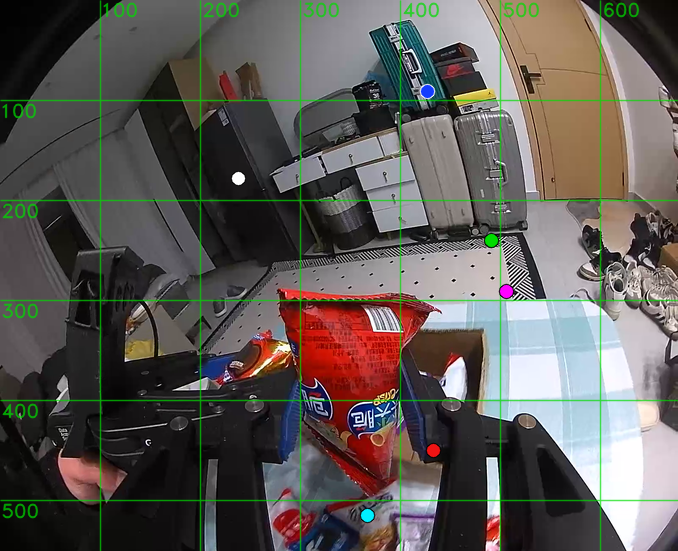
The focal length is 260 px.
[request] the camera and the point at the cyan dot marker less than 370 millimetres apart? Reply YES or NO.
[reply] YES.
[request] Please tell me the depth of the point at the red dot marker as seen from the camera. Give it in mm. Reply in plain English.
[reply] The point at the red dot marker sits 63 millimetres from the camera.
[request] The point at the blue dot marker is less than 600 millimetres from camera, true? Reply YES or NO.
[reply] NO.
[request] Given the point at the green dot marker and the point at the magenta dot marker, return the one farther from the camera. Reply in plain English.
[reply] In terms of distance to the camera, between the point at the green dot marker and the point at the magenta dot marker the larger belongs to the point at the green dot marker.
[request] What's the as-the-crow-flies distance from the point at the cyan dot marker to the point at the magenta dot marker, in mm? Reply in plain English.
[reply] Measured point to point, the point at the cyan dot marker and the point at the magenta dot marker are 1259 millimetres apart.
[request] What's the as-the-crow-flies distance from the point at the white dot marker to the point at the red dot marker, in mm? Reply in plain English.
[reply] The real-world distance between the point at the white dot marker and the point at the red dot marker is approximately 2508 millimetres.
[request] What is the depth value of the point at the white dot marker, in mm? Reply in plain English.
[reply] From where the picture was taken, the point at the white dot marker is about 2054 millimetres away.
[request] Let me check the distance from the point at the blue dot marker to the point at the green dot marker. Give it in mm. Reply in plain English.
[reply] The 3D distance between the point at the blue dot marker and the point at the green dot marker comes to 1070 millimetres.
